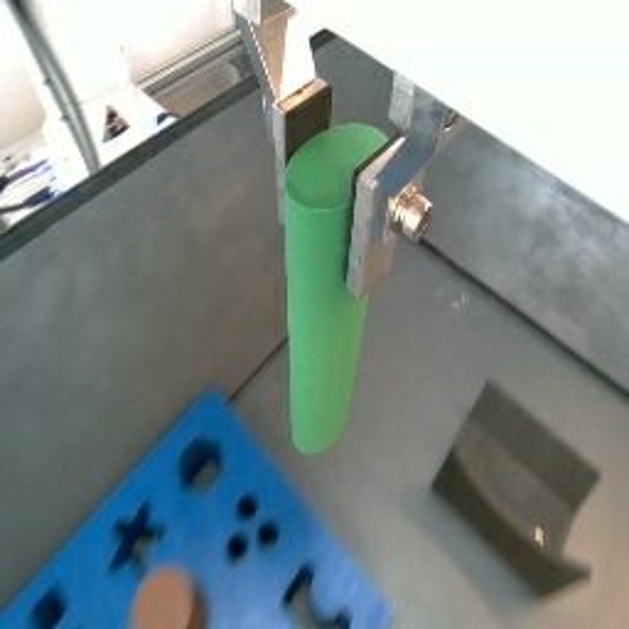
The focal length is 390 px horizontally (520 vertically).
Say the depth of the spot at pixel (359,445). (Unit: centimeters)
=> 42.1
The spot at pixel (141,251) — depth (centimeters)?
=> 38.6
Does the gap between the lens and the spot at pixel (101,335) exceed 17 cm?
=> Yes.
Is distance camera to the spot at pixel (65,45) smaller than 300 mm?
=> No.
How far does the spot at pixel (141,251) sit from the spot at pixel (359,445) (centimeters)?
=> 27.5
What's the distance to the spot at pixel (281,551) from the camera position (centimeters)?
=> 32.3
